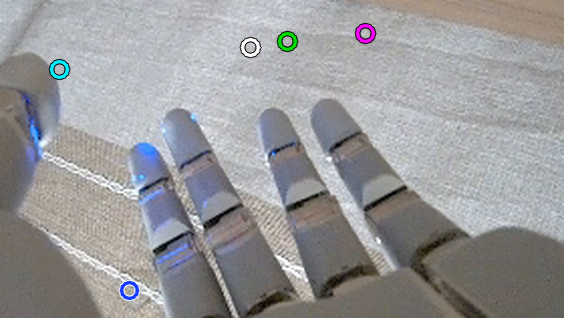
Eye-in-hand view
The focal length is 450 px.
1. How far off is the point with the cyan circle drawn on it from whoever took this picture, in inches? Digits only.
26.5
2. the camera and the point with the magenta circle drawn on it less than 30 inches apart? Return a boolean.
true
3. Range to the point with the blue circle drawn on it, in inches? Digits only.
23.0
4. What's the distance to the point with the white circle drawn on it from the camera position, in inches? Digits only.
22.1
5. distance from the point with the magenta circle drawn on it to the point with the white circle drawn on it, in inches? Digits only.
5.4
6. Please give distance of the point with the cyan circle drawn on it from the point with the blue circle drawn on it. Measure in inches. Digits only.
13.4
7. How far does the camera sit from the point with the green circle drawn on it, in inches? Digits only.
21.5
